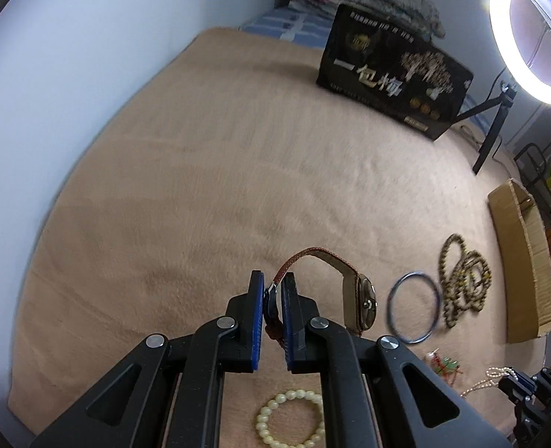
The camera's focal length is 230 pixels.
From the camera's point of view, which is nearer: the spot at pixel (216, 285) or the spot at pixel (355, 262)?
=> the spot at pixel (216, 285)
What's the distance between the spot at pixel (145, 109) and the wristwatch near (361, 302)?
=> ~30.4 centimeters
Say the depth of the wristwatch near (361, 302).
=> ~10.1 centimeters
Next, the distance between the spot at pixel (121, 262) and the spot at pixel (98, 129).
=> ~19.1 centimeters
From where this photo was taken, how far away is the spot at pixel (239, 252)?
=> ~17.5 centimeters
